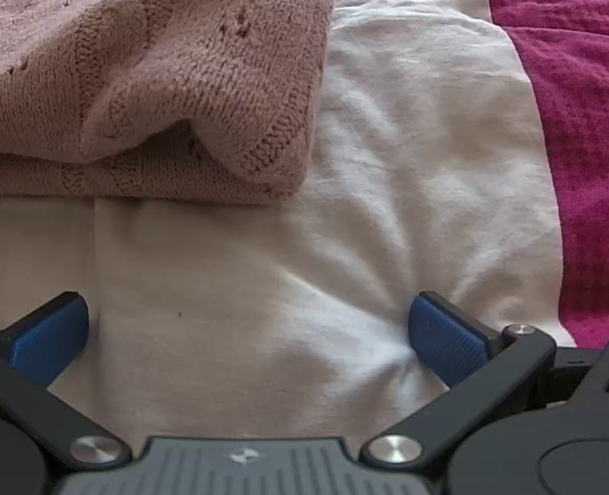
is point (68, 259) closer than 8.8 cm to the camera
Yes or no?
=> no
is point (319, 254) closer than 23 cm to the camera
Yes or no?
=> yes
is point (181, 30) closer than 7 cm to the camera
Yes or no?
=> no
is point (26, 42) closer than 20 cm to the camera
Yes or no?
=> yes
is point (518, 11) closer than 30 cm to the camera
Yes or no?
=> yes
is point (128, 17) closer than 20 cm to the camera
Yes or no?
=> yes
